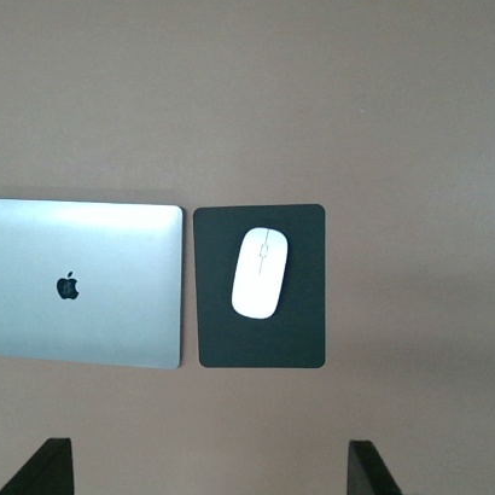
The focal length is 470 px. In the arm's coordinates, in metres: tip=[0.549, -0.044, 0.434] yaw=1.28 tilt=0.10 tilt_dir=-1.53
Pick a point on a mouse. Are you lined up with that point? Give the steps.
Mouse: pixel (261, 267)
Going straight down, the gripper lands at: (263, 297)
Offset right in the picture: about -0.002 m
Offset up in the picture: about 0.038 m
Picture right, in the arm's axes = (cos(yaw), sin(yaw)) = (cos(1.28), sin(1.28)) = (0.287, 0.958)
Picture up, in the arm's axes = (-sin(yaw), cos(yaw)) = (-0.958, 0.287)
Move = offset right * picture right + offset up * picture up = -0.002 * (0.287, 0.958) + 0.038 * (-0.958, 0.287) = (-0.037, 0.009) m
Goal = tip + move = (0.549, -0.044) + (-0.037, 0.009) = (0.512, -0.035) m
Length of the move = sqrt((-0.037)^2 + 0.009^2) = 0.038 m
Lined up (within 0.02 m)? 0.038 >= 0.02, so no
